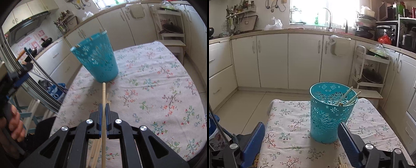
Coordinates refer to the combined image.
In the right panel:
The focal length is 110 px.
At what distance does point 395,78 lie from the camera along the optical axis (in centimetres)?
91.8

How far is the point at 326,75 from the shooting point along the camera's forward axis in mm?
1311

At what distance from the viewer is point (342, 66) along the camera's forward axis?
1267mm

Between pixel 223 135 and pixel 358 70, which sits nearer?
pixel 223 135

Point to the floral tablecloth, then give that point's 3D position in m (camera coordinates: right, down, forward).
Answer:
[294, 166], at (-0.042, 0.214, 0.229)

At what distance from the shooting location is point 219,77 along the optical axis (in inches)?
36.36

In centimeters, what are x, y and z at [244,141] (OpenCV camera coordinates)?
(-5.8, 4.9, 7.3)

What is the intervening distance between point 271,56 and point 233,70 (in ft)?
1.922

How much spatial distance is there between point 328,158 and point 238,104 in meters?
1.232

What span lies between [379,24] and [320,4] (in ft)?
3.175

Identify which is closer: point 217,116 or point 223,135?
point 223,135

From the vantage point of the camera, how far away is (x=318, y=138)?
1.026ft

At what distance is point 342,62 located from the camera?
4.081 ft

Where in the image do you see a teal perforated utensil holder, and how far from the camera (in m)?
(329, 116), 0.257 m

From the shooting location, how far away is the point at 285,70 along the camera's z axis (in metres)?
1.279

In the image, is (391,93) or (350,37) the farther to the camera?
(350,37)

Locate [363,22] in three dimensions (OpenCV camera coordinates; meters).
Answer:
(0.720, -0.853, 1.257)

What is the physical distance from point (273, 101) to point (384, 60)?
110.5cm

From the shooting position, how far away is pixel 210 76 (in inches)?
30.56
